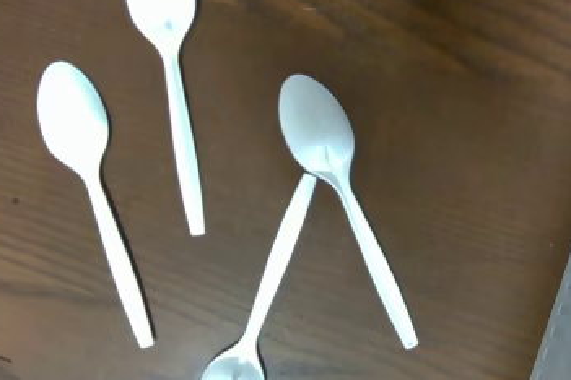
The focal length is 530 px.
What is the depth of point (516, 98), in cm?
30.1
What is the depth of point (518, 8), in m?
0.298
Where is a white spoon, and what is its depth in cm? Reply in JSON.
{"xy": [72, 112], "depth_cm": 29.3}
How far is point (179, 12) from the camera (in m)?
0.290
